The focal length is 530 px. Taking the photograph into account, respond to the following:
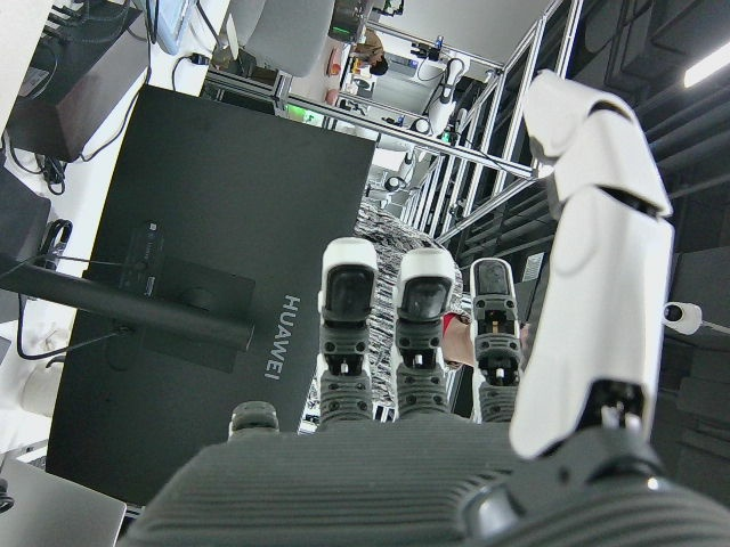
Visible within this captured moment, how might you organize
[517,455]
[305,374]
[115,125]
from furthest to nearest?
[115,125] > [305,374] > [517,455]

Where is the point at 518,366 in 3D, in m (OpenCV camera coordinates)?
(0.058, 0.034, 0.203)

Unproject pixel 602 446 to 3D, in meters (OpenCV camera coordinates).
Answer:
(0.037, 0.026, 0.083)

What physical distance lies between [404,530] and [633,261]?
0.204 feet

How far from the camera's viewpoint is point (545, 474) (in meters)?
0.09

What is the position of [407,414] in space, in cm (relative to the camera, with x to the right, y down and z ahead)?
(1.5, 4.9, 19.1)

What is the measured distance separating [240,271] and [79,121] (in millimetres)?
250

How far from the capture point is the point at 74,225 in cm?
80.4

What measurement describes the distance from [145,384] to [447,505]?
2.149 ft

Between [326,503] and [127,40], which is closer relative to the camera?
[326,503]

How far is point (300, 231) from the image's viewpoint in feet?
2.15

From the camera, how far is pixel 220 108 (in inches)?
26.22

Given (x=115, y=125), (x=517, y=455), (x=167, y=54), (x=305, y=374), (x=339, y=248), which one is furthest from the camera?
(x=167, y=54)

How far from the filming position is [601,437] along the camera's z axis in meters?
0.08

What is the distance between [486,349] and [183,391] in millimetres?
548

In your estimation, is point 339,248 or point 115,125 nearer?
point 339,248

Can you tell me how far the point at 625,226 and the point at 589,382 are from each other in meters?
0.03

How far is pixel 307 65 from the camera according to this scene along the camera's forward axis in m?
1.83

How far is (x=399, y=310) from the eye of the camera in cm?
21.0

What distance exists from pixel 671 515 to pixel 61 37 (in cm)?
71.5

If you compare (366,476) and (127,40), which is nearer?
(366,476)

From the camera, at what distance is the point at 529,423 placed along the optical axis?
96mm

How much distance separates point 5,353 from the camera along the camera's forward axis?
0.69m
